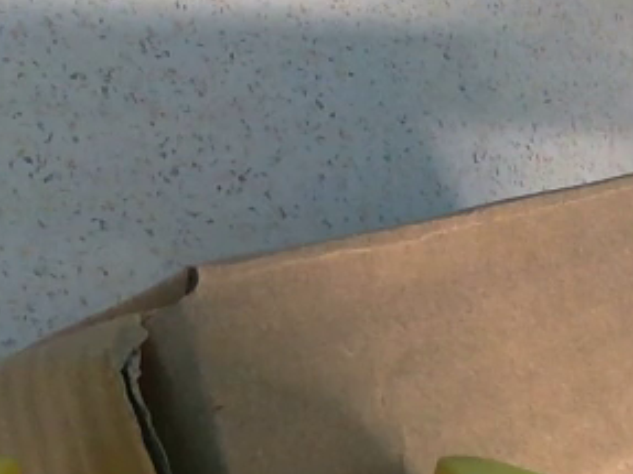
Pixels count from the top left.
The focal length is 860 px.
Input: Quick one: depth of point column 49, row 298?
A) 24.7 cm B) 48.5 cm
Output: A
Input: Between point column 7, row 338 and point column 290, row 195, what's the distance?
A) 22.4 cm B) 12.7 cm
Output: B
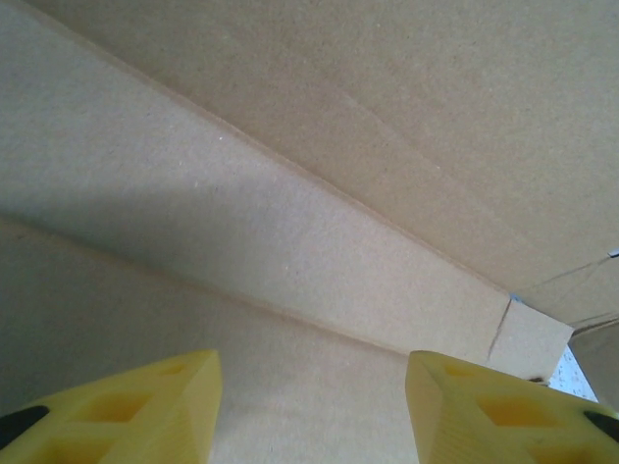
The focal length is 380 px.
Input: Quick one: depth of point column 449, row 368?
A) 1.8 cm B) 2.9 cm C) 7.9 cm D) 4.8 cm
Output: C
Input: Between point column 33, row 418 and point column 449, row 368, what's the distance?
A) 26.8 cm B) 7.6 cm C) 4.0 cm D) 14.3 cm
Output: B
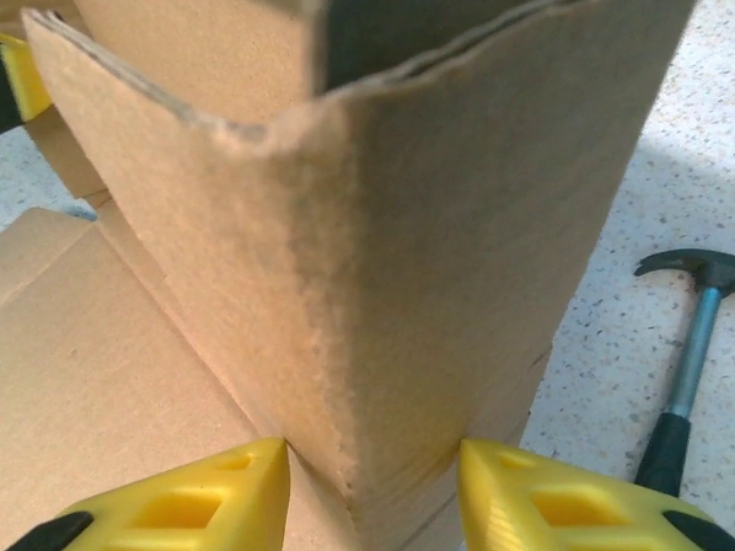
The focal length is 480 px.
Input: Quick one: depth of point column 658, row 133?
A) 6.7 cm B) 14.1 cm C) 62.6 cm D) 29.7 cm
Output: D
Input: Between point column 39, row 402 and point column 59, row 498, what's the distance?
A) 11.8 cm B) 2.8 cm C) 5.8 cm
Output: C
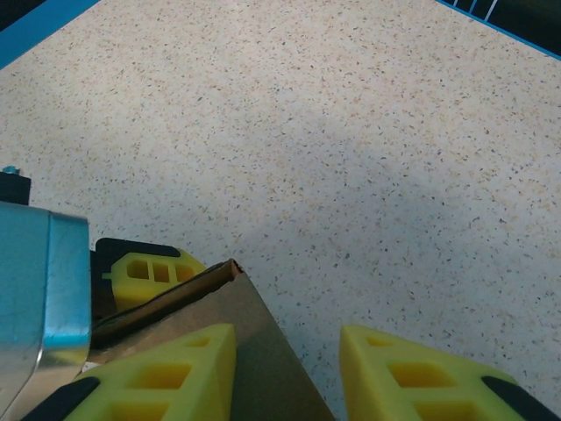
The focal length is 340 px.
Input: Quick one: depth of point column 120, row 262?
A) 2.0 cm B) 3.9 cm C) 15.3 cm D) 7.7 cm
Output: C
Input: Between point column 144, row 52 and point column 6, row 125, what's the distance?
A) 23.8 cm B) 34.5 cm C) 50.1 cm D) 16.4 cm
Output: D
